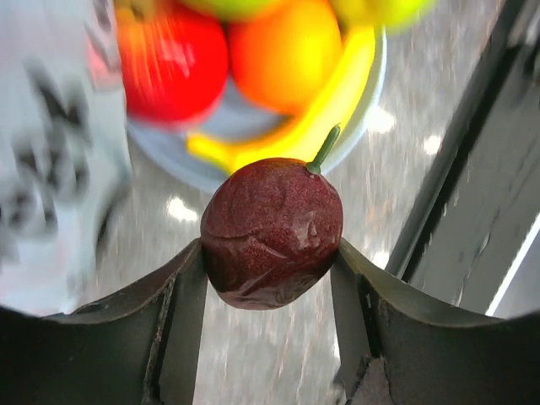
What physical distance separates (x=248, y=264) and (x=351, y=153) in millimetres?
196

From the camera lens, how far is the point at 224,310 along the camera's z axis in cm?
30.3

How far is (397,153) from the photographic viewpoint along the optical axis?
30.0 cm

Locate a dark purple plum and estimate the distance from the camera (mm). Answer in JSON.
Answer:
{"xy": [272, 233], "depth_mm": 120}

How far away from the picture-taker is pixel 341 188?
0.30 m

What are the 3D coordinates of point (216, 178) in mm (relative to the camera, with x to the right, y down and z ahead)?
(-43, -19, 245)

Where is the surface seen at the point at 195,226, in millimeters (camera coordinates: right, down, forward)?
(-66, 19, 275)

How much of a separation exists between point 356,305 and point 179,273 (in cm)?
5.5

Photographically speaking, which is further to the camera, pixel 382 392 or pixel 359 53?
pixel 359 53

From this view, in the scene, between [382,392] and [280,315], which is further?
[280,315]

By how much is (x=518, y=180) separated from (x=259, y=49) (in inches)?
12.03

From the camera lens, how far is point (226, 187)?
13.4cm

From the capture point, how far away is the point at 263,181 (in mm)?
128

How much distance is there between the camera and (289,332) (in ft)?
1.07

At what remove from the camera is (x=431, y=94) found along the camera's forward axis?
11.52 inches

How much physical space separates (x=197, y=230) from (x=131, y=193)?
6.0 cm

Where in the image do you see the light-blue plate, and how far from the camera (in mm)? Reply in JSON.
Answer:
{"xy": [169, 157], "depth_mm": 233}

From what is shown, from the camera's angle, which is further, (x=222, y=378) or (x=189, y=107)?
(x=222, y=378)

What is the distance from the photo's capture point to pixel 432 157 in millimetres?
310
